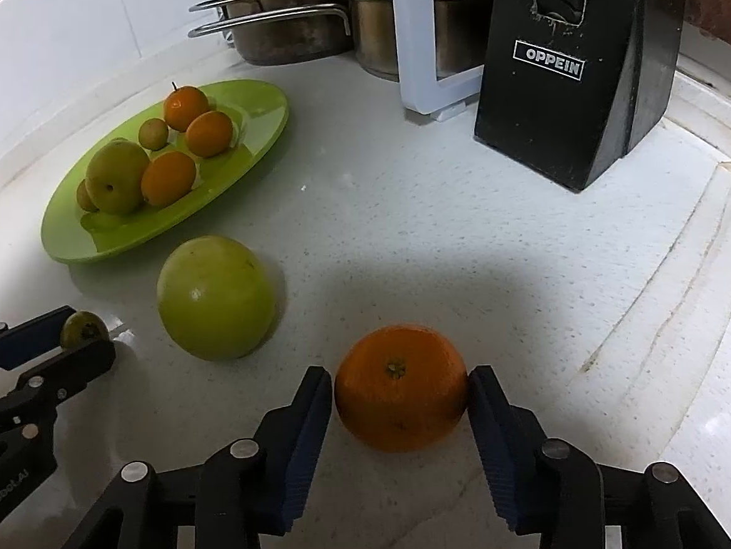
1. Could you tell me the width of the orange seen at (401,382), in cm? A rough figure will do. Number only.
4
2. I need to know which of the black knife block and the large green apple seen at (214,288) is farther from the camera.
black knife block
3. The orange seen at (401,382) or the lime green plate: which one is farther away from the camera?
lime green plate
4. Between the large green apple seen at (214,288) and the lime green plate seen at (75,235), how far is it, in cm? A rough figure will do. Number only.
18
